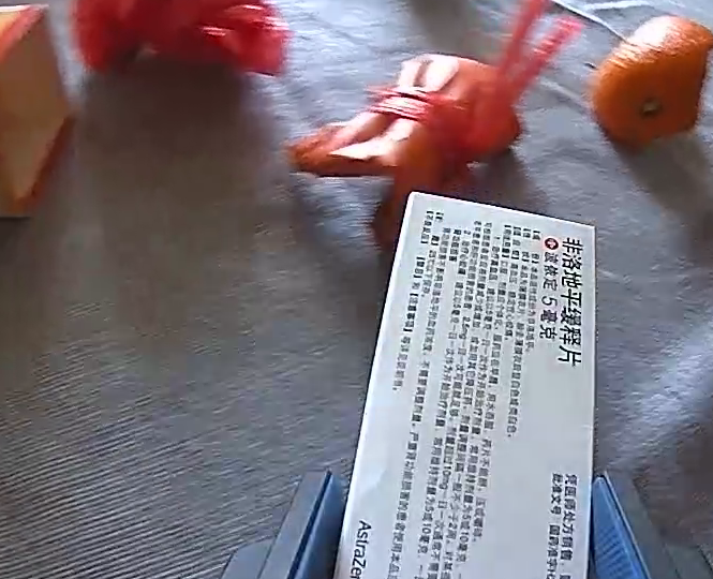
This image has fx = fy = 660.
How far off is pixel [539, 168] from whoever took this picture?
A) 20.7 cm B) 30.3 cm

A

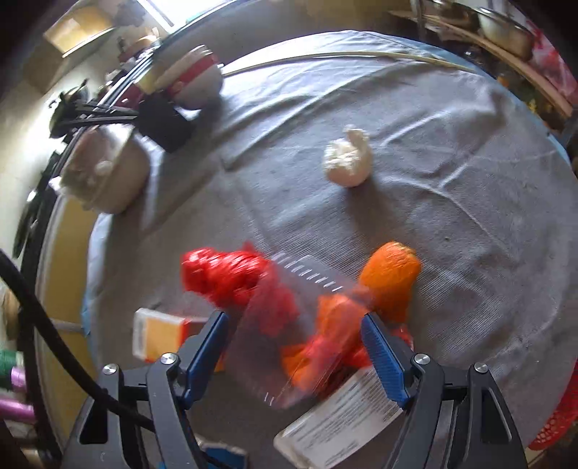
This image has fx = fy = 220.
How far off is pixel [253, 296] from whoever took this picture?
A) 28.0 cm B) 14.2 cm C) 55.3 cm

B

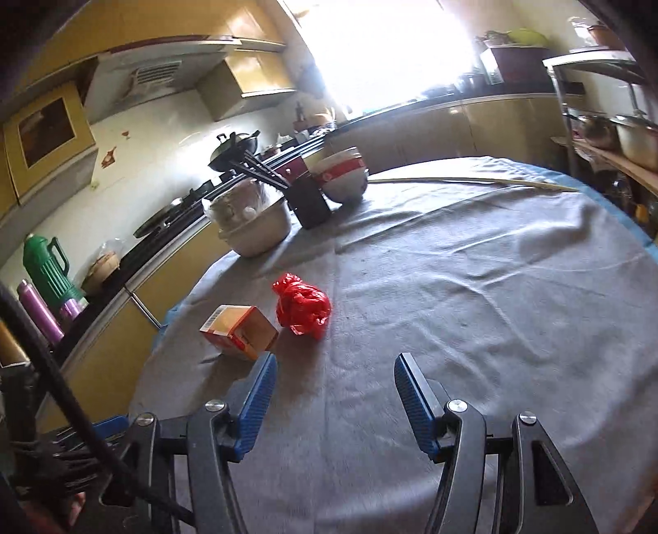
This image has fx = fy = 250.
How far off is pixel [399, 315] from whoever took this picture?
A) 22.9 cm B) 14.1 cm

A

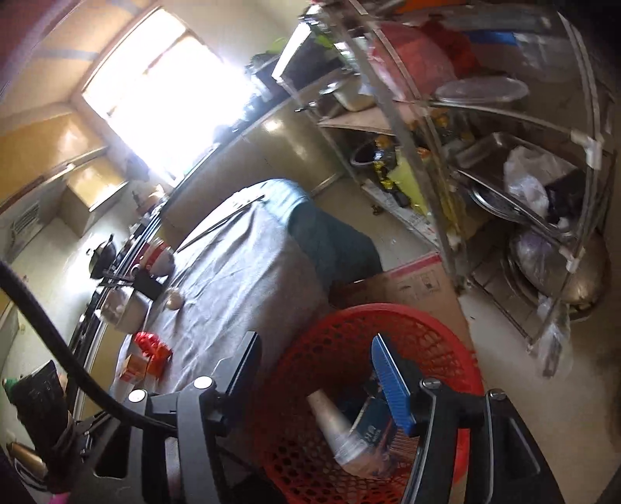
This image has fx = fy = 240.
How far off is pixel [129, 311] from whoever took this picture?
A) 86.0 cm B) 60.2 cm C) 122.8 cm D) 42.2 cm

B

